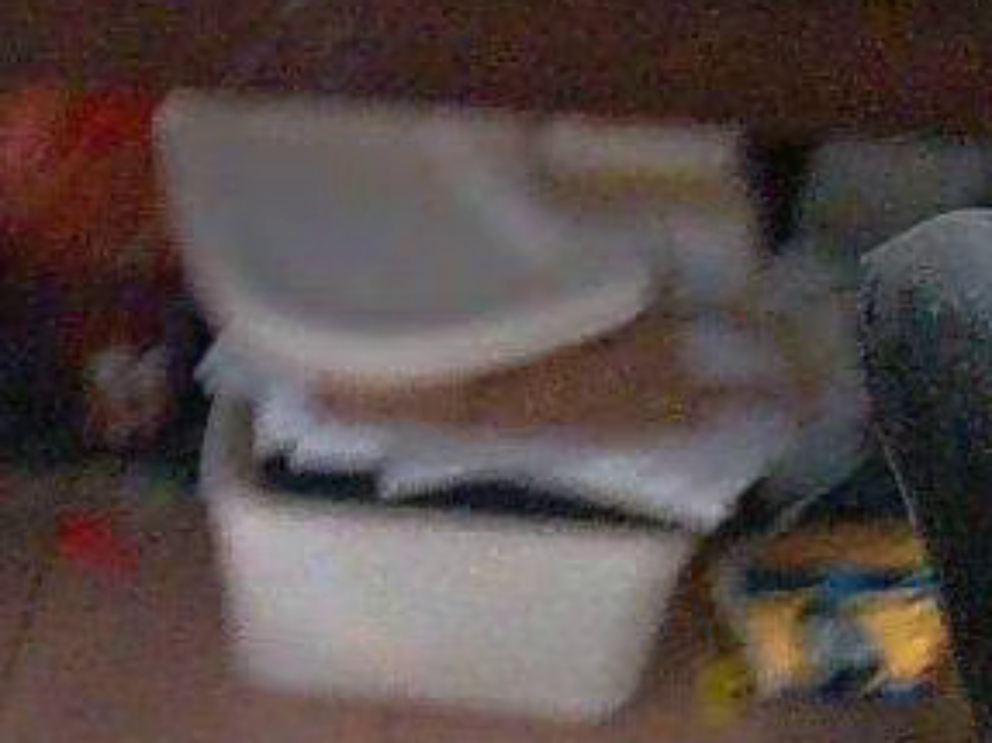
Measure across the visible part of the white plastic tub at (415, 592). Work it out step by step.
Actual size ≈ 29.1 cm
Endpoints: (216, 533), (647, 661)
Size in the image = √((647 - 216)² + (661 - 533)²) = 450 px
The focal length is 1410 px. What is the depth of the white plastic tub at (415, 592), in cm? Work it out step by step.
Distance from the camera = focal length × actual size / size in the image = 1410 × 29.1 / 450 = 91.2 cm
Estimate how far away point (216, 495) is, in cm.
86.1
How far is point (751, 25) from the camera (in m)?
0.434
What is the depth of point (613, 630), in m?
0.884
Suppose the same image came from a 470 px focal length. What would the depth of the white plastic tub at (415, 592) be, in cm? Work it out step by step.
Distance from the camera = focal length × actual size / size in the image = 470 × 29.1 / 450 = 30.4 cm
